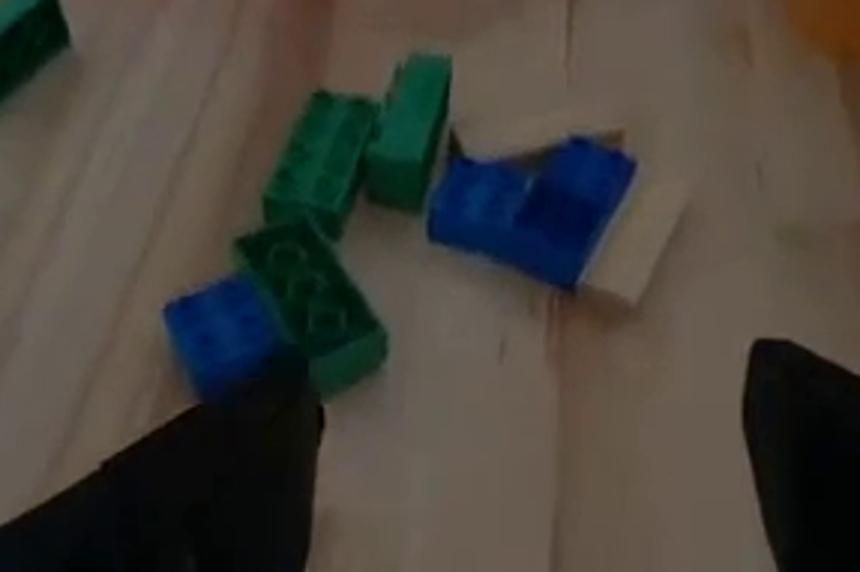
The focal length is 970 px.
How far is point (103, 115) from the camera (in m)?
0.426
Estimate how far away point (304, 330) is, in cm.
34.1
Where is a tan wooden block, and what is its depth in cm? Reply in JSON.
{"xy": [648, 214], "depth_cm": 38.8}
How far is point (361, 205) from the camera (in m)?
0.402
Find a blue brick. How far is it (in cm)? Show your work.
Position in the image: (223, 327)
Edge pixels: (180, 355), (271, 310)
Span in pixels = sqrt((271 - 180)**2 + (355 - 310)**2) = 102 px
Real span ~ 3.4 cm
Depth = focal length * real span / span in pixels = 970 * 3.4 / 102 = 32.3 cm
